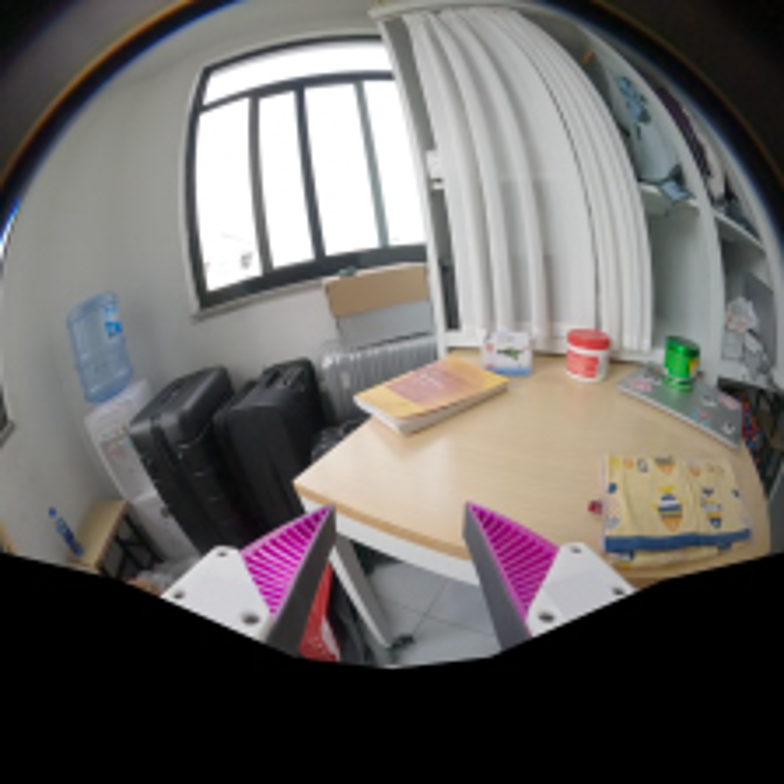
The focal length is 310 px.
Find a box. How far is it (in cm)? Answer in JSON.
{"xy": [386, 302], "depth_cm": 95.5}
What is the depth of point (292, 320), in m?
1.119
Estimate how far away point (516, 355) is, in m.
0.582
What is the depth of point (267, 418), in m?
0.778
